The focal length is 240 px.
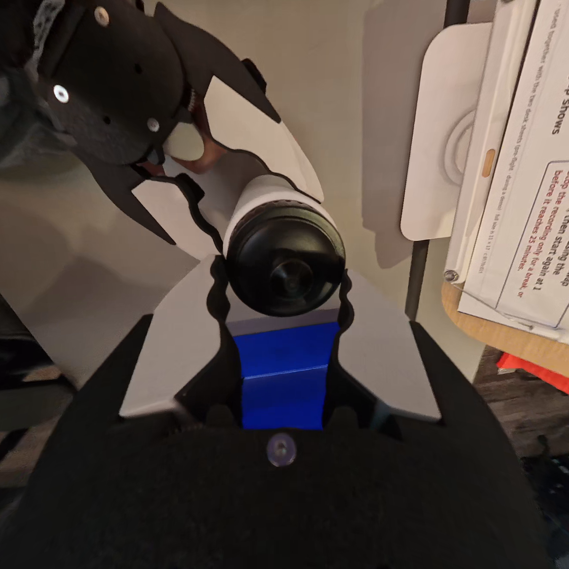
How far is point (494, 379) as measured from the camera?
63.71 inches

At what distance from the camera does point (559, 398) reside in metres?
1.805

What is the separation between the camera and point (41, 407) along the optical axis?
0.386m

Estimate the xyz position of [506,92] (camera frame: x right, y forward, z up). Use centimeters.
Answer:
(15.0, 16.2, 13.0)

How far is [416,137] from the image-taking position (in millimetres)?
287

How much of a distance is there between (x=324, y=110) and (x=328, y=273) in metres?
0.236

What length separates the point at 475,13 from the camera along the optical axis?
24.5cm

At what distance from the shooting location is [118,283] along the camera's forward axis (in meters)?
0.331

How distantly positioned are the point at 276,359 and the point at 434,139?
34.1cm

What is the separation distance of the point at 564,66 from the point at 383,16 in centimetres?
17.9

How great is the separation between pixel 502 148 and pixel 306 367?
0.277 metres

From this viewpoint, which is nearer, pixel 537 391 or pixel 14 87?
pixel 14 87

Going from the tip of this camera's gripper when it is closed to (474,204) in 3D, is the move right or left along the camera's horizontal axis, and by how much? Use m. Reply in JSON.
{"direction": "right", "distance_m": 0.156}

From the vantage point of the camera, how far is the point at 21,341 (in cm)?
40.4

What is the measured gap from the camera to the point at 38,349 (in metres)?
0.423

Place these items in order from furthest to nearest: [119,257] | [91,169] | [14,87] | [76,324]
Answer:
[76,324] > [119,257] > [14,87] > [91,169]

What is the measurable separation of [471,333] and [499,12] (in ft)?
0.835

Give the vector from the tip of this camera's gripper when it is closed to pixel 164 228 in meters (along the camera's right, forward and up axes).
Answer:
(-0.080, 0.017, 0.027)

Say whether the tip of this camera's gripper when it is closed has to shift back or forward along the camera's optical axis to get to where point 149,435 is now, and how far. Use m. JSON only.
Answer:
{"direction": "back", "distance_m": 0.088}

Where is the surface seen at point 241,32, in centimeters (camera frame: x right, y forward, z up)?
(-4.2, 23.1, 24.5)

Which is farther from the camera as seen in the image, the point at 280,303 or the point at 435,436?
the point at 280,303

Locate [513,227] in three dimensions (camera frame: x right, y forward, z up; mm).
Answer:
(184, 192, 46)

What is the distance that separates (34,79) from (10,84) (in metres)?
0.016

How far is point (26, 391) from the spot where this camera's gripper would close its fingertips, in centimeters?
49.4

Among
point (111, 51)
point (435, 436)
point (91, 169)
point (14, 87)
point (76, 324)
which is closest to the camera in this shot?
point (435, 436)

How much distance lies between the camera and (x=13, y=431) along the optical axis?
57.0 cm

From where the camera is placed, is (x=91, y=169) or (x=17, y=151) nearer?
(x=91, y=169)
